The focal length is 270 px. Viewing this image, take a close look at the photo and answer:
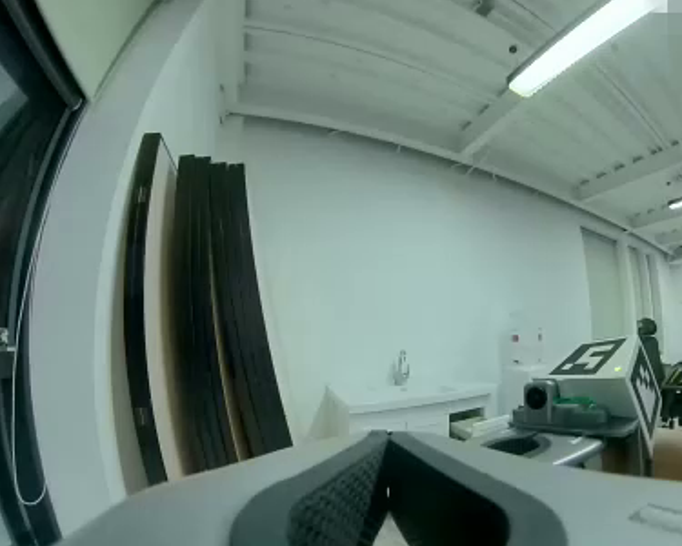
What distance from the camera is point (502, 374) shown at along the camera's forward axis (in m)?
1.850

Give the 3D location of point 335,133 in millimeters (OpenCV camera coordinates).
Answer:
(-66, -1179, 2237)

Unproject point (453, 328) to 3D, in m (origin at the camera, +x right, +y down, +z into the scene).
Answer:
(0.892, 0.436, 2.026)

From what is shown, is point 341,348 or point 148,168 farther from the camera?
point 341,348

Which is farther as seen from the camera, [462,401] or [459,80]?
[459,80]

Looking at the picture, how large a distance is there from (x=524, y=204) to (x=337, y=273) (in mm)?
2283

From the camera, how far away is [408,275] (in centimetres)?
205.4

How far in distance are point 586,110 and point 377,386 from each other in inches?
113.10

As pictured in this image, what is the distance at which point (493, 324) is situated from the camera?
2123mm

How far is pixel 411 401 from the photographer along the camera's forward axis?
1.393m

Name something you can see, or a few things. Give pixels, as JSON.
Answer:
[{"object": "cord", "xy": [15, 437]}]

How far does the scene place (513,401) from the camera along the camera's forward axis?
1642 millimetres

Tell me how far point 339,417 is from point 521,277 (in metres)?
2.156

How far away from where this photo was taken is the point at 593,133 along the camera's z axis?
185.7 centimetres

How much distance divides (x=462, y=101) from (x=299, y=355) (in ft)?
7.556

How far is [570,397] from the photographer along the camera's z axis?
0.462 ft

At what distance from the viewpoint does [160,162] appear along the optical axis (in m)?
0.853

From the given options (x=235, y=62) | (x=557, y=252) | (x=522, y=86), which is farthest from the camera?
(x=557, y=252)
